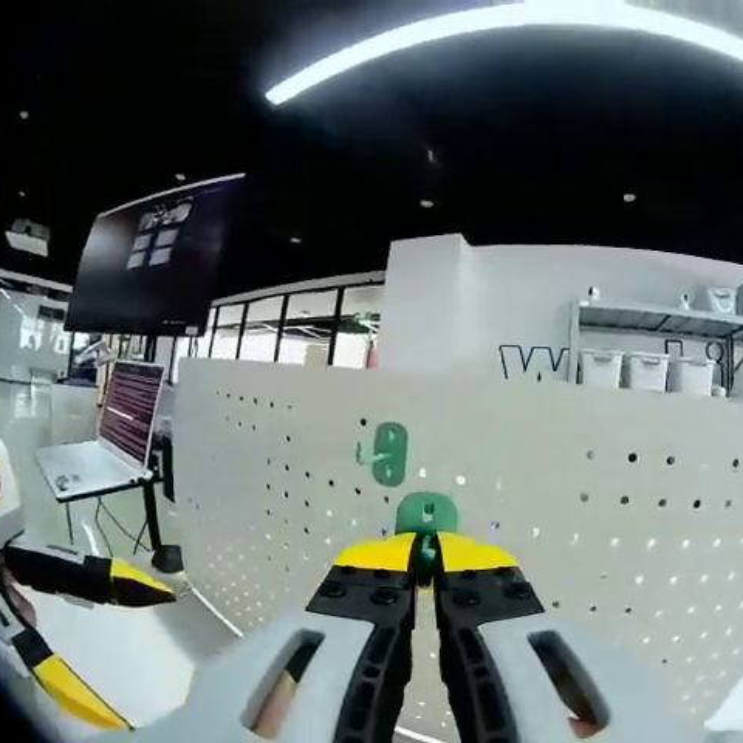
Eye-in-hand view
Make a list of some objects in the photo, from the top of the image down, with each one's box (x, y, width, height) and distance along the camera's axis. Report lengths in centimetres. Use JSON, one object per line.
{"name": "white storage bin", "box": [580, 350, 44, 39], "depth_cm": 181.8}
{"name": "white storage bin", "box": [624, 351, 45, 41], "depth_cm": 171.2}
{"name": "white storage bin", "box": [669, 358, 46, 38], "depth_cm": 160.7}

